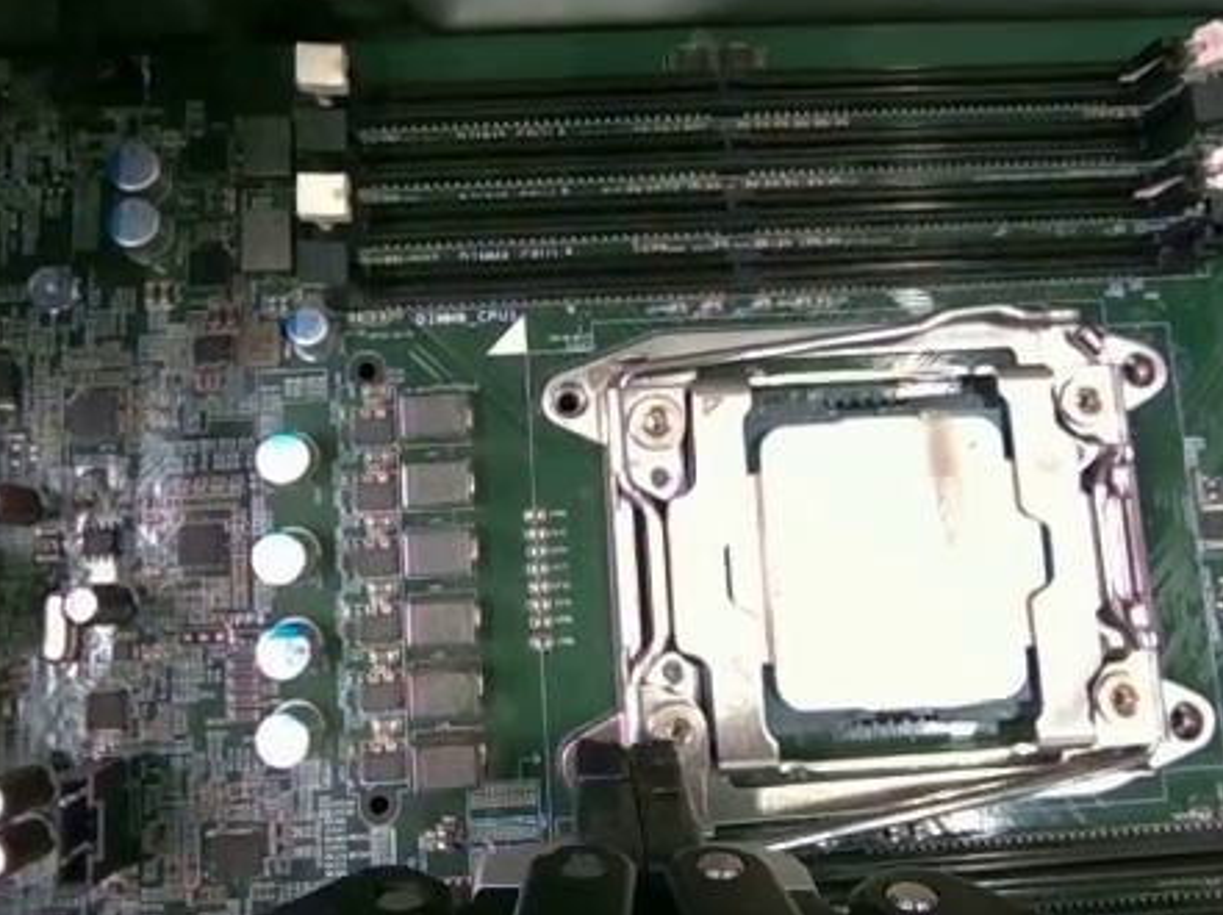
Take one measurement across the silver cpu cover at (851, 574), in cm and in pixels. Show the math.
Real span ≈ 8.3 cm
Opposite edges: (616, 601), (1140, 543)
Span in the image = √((1140 − 616)² + (601 − 543)²) = 527 px
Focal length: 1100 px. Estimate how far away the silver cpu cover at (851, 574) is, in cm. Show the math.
Distance from the camera = focal length × real span ÷ span in the image = 1100 × 8.3 ÷ 527 = 17.3 cm
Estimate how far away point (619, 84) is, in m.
0.183
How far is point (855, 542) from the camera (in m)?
0.167
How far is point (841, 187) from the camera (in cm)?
18.3
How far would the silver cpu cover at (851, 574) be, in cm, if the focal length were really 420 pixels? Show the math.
Distance from the camera = focal length × real span ÷ span in the image = 420 × 8.3 ÷ 527 = 6.6 cm
